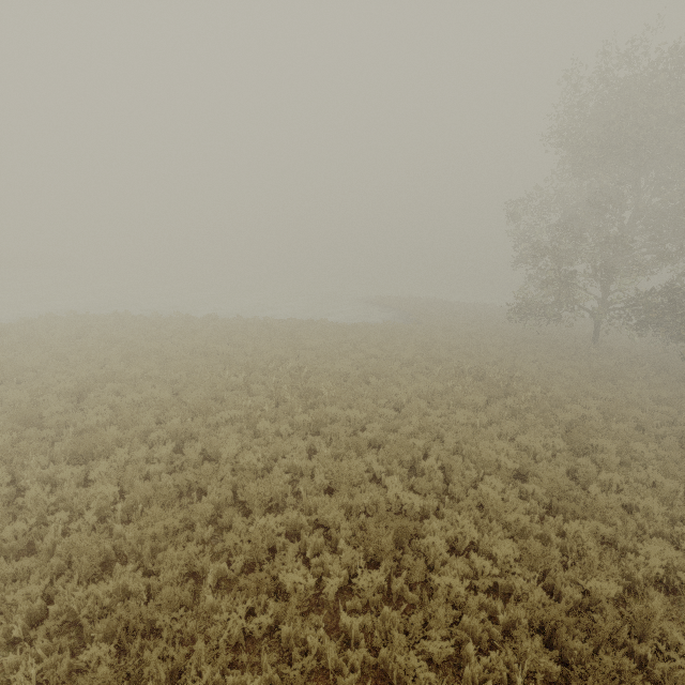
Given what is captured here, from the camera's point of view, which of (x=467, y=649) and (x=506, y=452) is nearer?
(x=467, y=649)

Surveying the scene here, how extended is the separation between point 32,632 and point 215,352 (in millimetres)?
12274

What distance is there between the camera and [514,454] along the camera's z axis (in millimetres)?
9555

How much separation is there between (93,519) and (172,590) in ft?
7.53

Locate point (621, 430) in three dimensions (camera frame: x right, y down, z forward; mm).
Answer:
(9222, 2921, 11328)

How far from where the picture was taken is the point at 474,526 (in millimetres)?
6988

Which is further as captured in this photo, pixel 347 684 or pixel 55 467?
pixel 55 467

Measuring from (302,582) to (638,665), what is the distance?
203 inches

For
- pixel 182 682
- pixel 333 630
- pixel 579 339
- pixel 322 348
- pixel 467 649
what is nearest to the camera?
pixel 182 682

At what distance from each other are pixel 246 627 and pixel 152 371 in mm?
10567

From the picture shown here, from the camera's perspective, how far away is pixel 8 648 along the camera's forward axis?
15.3ft

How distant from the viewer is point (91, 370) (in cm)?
1334

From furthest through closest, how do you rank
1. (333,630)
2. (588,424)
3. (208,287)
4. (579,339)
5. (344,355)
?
(208,287) > (579,339) > (344,355) > (588,424) > (333,630)

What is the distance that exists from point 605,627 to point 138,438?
994 centimetres

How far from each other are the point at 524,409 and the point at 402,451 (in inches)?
250

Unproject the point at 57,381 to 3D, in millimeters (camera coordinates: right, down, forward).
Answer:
(-9922, 1359, 11914)

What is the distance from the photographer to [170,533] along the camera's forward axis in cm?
623

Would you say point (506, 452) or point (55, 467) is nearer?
point (55, 467)

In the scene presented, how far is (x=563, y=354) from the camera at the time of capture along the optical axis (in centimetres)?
2109

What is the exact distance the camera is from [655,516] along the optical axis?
7836mm

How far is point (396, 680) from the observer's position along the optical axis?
462 cm

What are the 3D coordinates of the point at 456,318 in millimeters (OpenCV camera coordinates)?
(10702, -2261, 32156)
